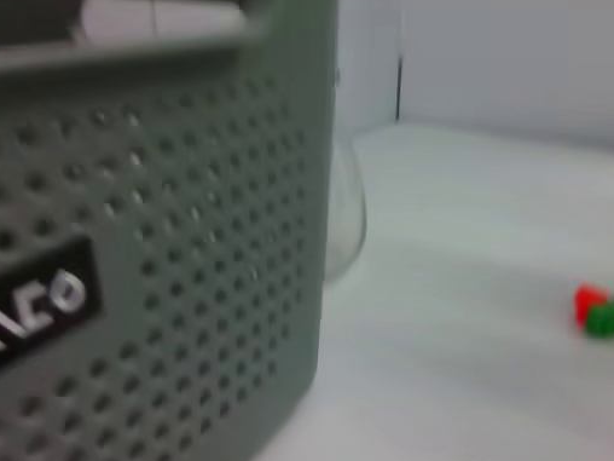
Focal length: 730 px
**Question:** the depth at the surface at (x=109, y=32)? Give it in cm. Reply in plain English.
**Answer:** The surface at (x=109, y=32) has a depth from the camera of 50.5 cm.

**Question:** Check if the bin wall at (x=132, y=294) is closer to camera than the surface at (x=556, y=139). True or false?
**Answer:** true

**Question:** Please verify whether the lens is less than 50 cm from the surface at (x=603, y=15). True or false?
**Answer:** false

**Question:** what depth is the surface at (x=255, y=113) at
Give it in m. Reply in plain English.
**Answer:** The camera sees the surface at (x=255, y=113) at a depth of 0.231 m.

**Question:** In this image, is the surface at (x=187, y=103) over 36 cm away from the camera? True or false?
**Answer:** false

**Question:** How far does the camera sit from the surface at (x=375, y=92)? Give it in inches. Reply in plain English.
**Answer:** The range from the camera to the surface at (x=375, y=92) is 32.8 in.

